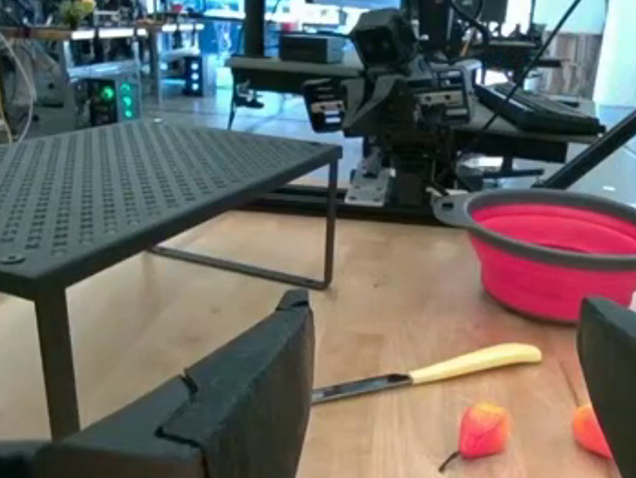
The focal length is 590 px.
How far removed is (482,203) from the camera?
61.0 cm

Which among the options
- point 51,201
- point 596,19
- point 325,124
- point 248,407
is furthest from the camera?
point 596,19

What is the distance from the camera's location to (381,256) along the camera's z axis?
0.643 metres

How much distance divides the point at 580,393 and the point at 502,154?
0.765m

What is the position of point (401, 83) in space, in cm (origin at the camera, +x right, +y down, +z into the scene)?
(8.1, -14.9, 55.4)

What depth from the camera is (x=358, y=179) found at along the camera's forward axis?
854 millimetres

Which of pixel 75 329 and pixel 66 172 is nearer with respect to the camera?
pixel 66 172

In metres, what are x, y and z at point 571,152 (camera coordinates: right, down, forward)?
(0.503, -0.171, 1.111)

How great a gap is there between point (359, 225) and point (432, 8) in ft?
0.889

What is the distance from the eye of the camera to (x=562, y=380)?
42.7 centimetres

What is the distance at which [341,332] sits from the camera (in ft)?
1.611

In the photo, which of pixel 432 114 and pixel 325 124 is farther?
pixel 325 124

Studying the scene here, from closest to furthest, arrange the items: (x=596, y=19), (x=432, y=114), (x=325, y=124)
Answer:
(x=432, y=114) < (x=325, y=124) < (x=596, y=19)

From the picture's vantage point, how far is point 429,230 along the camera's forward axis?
0.719m

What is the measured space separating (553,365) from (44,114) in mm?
4564

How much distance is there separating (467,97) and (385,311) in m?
0.218

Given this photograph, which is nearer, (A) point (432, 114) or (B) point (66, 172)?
(B) point (66, 172)

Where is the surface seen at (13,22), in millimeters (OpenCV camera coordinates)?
(-1945, -1400, 3990)

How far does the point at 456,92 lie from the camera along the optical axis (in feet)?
1.822

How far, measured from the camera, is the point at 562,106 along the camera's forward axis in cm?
112.4

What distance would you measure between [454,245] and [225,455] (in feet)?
2.094

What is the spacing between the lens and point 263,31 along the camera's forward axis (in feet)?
4.375

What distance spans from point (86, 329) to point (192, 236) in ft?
0.698
